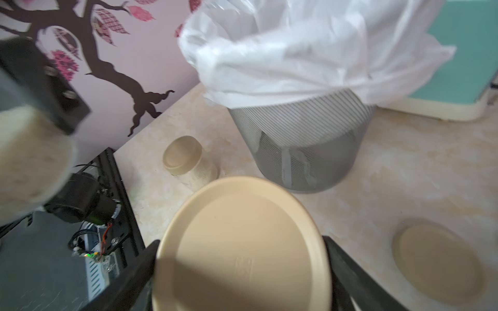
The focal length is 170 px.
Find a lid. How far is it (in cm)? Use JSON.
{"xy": [242, 223], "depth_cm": 9.1}
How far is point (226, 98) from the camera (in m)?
0.182
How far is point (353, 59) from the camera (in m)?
0.124
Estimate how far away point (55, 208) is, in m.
0.356
